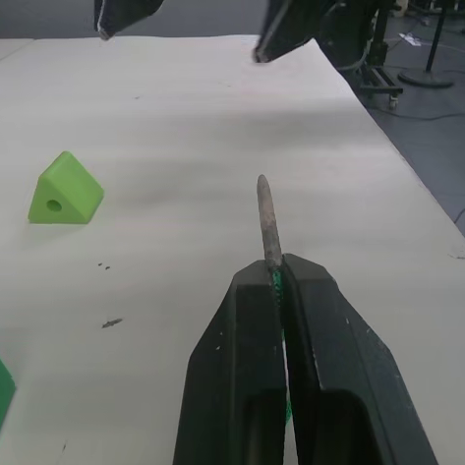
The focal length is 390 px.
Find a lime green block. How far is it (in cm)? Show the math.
Pixel: (69, 196)
Opposite edges: (41, 222), (88, 173)
Span in the image = sqrt((88 - 41)^2 + (222 - 173)^2) = 68 px
Real span: about 3.6 cm
Depth = focal length * real span / span in the image = 390 * 3.6 / 68 = 20.6 cm
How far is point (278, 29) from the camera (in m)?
0.115
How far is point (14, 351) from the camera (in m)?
0.144
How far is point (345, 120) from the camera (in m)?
0.314
